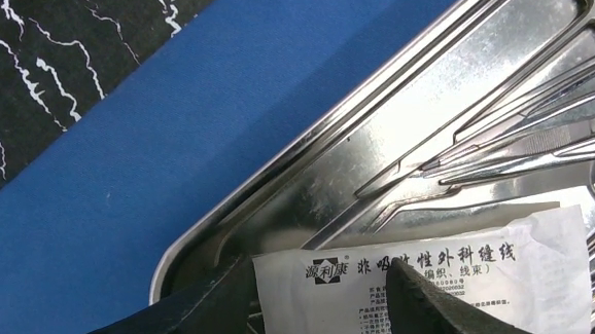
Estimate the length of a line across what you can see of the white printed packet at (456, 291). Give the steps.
Physical span: about 12.7 cm
Endpoints: (264, 318), (589, 274)
Apparent span = sqrt((589 - 264)^2 + (318 - 274)^2) = 328 px
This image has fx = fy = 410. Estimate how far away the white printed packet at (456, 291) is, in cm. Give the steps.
Distance = focal length * physical span / apparent span = 410 * 12.7 / 328 = 15.9 cm
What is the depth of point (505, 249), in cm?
15.0
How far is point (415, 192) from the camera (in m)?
0.16
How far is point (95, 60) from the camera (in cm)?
16.4
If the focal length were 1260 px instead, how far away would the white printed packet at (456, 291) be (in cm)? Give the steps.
Distance = focal length * physical span / apparent span = 1260 * 12.7 / 328 = 48.8 cm
